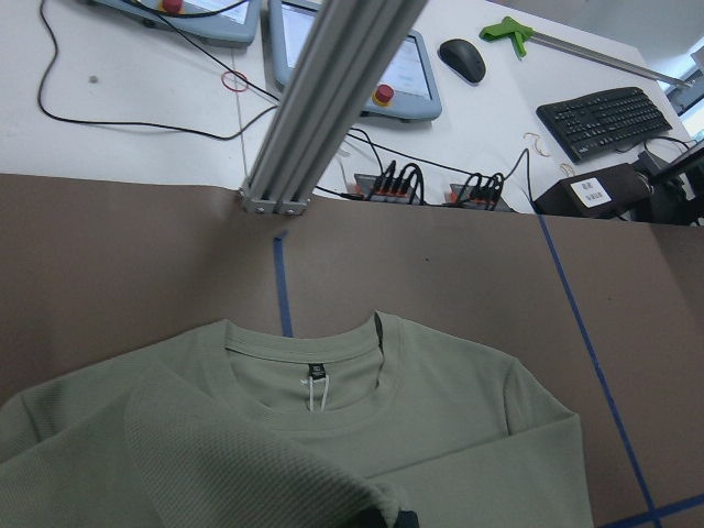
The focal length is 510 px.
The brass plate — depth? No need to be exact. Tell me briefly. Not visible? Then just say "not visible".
not visible

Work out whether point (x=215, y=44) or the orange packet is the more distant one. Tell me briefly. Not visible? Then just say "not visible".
not visible

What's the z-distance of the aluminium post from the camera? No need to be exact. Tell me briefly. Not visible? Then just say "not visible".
That's 42 centimetres.

